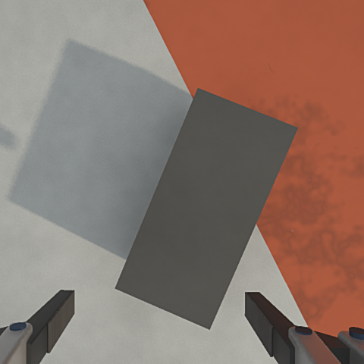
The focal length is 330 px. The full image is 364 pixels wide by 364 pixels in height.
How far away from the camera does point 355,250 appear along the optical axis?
22.6 centimetres

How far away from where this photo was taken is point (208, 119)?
16.8cm

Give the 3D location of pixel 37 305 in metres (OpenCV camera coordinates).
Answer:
(-0.101, 0.086, 0.221)

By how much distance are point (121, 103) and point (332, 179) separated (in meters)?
0.146

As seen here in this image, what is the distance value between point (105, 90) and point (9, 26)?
0.079 meters

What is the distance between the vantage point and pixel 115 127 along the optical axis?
0.217m

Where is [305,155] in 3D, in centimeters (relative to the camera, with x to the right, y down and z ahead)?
(8.0, -1.8, 22.2)

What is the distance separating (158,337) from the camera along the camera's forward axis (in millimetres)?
224

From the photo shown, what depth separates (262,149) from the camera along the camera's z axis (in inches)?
6.66

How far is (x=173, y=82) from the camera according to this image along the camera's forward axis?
0.217 metres

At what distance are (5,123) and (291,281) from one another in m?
0.220

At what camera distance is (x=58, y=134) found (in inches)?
8.53

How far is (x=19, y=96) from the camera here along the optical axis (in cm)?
21.5

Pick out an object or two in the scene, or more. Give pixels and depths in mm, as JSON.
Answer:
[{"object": "block", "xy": [205, 208], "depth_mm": 170}]
